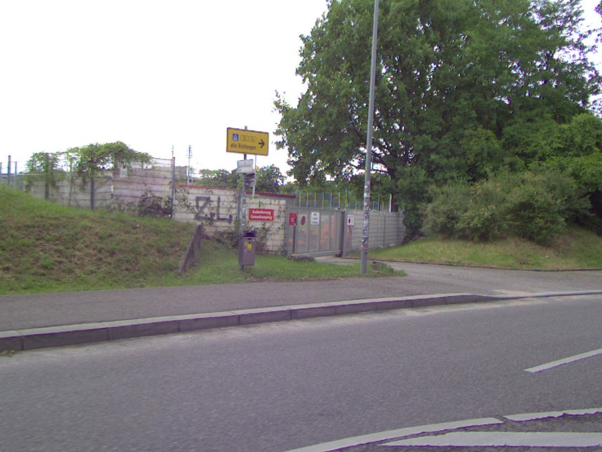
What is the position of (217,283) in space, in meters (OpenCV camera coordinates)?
(-1.77, 1.16, 10.45)

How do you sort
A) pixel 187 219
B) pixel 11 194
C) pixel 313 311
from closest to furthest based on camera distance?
pixel 313 311 → pixel 11 194 → pixel 187 219

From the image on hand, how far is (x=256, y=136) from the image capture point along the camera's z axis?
1305 centimetres

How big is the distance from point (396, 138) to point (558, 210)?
29.9ft

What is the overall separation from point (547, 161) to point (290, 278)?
753 inches

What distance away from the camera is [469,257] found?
21.0m

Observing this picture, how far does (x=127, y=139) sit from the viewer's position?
1420cm

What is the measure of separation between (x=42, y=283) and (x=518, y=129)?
2722cm

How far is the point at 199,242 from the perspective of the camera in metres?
14.8

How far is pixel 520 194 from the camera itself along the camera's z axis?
22492mm

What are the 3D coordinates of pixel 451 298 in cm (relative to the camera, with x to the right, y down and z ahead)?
(314, 148, 1129)

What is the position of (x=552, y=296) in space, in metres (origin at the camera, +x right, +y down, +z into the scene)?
(5.84, 1.58, 12.89)

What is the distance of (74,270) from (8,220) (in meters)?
2.11

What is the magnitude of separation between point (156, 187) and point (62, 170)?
124 inches

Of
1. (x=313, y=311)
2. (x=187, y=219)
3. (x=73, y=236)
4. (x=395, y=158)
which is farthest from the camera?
(x=395, y=158)

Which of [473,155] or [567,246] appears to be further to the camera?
[473,155]

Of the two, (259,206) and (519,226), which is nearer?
(259,206)

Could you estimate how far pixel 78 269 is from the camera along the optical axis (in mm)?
10408

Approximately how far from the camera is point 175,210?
50.7ft

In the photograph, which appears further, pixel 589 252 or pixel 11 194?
pixel 589 252

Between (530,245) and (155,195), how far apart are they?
15534mm

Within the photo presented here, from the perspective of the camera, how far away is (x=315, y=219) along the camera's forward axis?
20848mm

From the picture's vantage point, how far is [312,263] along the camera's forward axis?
15069 millimetres
